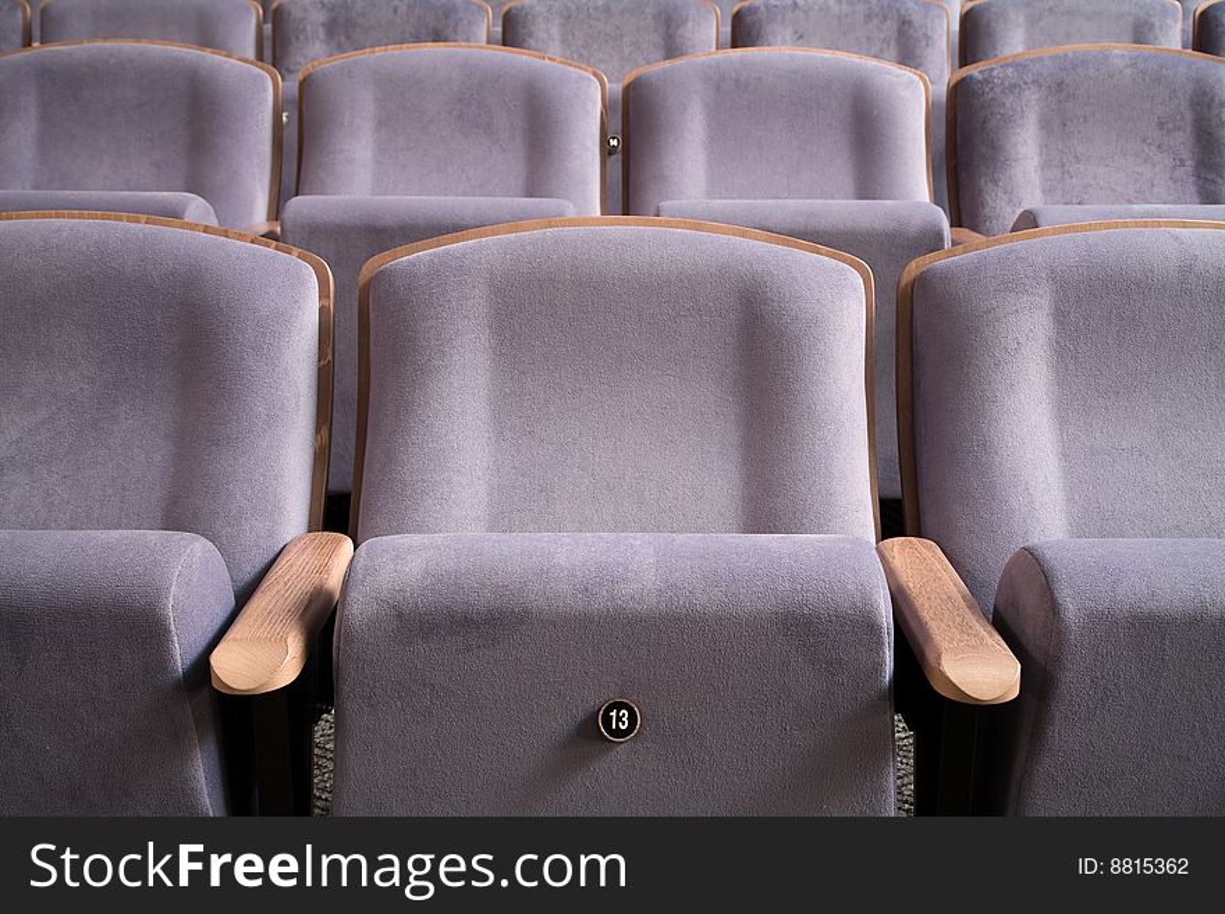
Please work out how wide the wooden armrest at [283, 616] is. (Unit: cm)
It's about 6 centimeters across.
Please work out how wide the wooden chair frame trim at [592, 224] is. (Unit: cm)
It's about 51 centimeters across.
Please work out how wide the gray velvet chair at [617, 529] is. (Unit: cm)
It's about 56 centimeters across.
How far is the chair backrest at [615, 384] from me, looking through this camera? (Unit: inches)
Maybe 68 inches.
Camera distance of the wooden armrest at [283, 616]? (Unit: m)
Estimated at 1.46 meters.
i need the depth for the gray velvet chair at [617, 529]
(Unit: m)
The gray velvet chair at [617, 529] sits about 1.69 meters away.
